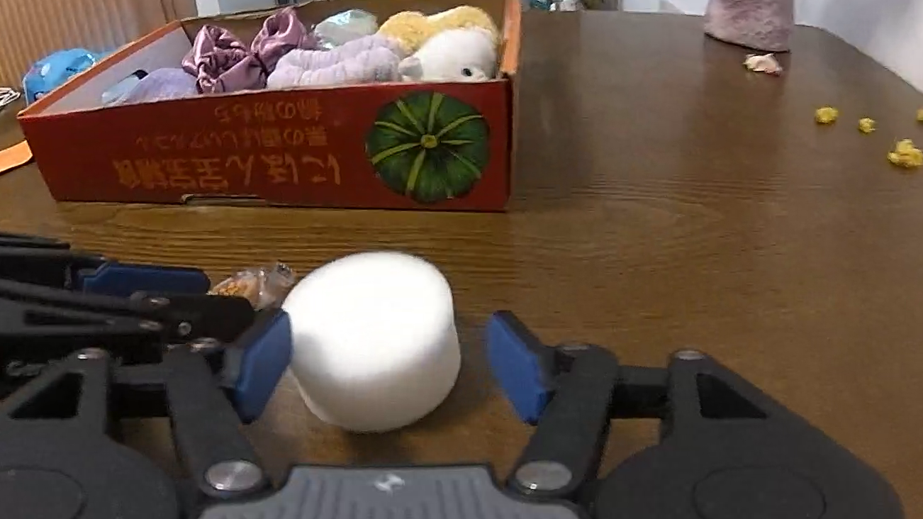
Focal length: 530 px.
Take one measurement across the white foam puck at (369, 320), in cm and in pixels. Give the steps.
Real size ≈ 5.5 cm
Edges: (360, 253), (386, 432)
Size in the image = √((386 − 360)² + (432 − 253)²) = 181 px
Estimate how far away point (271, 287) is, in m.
0.21
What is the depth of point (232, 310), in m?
0.18
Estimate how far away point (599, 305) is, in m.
0.19
